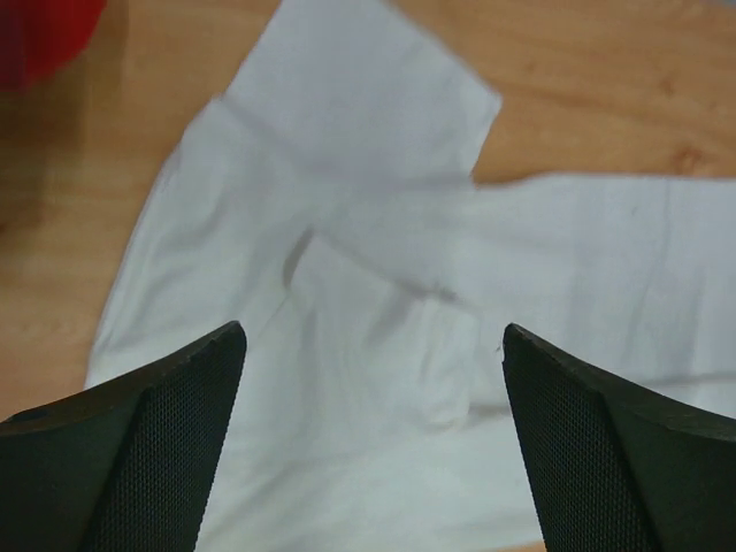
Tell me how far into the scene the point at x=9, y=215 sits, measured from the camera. Approximately 28.8 centimetres.
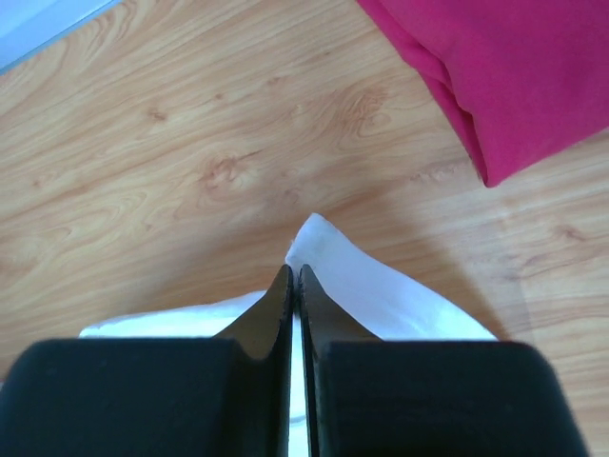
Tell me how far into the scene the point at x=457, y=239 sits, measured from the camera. Approximately 25.5 centimetres.
